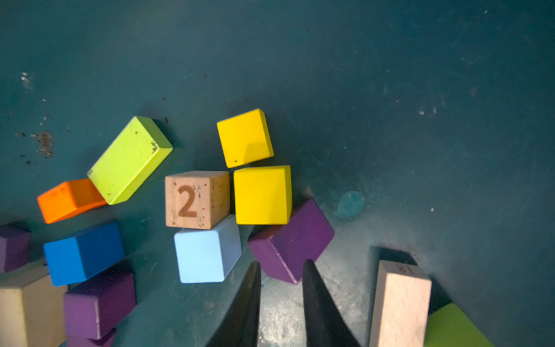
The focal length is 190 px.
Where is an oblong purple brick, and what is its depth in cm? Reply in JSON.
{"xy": [99, 302], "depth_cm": 13.5}
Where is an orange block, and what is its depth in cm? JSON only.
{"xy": [76, 197], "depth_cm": 13.2}
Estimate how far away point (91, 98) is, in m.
0.158
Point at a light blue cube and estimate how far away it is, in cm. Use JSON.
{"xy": [207, 249], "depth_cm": 11.5}
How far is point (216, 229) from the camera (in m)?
0.115
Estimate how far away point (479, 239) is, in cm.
12.0
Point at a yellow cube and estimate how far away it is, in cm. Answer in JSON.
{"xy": [243, 130], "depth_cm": 12.3}
